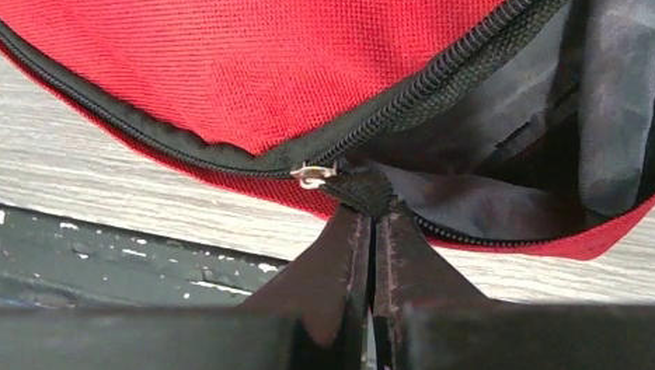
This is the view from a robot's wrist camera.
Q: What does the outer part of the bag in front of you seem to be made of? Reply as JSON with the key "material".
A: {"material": "woven fabric"}
Q: Distance, the metal slider @ (317, 177) to the spot at pixel (344, 272) in inches?
A: 2.0 inches
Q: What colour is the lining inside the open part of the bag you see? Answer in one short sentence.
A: The lining is dark grey.
Q: Tell me which of the spot at pixel (491, 55) and the spot at pixel (117, 173) sits nearer to the lens.
A: the spot at pixel (491, 55)
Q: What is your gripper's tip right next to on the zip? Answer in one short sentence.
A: The gripper's tip is next to the metal zip slider, at a black fabric tab.
Q: What distance separates the spot at pixel (491, 55) from the spot at pixel (117, 173) in inches?
A: 11.6 inches
